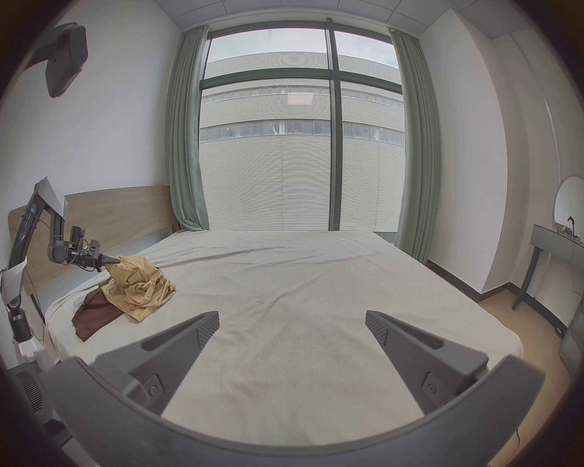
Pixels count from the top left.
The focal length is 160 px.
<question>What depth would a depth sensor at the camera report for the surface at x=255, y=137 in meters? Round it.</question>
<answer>Approx. 1.35 m.</answer>
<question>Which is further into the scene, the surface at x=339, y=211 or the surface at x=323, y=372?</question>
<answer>The surface at x=339, y=211.</answer>
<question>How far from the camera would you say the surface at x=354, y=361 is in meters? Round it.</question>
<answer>Approx. 0.29 m.</answer>
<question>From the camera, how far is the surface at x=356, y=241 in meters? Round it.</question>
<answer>Approx. 1.14 m.</answer>
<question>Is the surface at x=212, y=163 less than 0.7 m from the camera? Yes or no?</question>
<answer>No.</answer>
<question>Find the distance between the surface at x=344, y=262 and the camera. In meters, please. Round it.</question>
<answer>Approx. 0.81 m.</answer>
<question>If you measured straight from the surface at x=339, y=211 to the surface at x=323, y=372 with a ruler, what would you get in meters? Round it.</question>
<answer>Approx. 1.33 m.</answer>
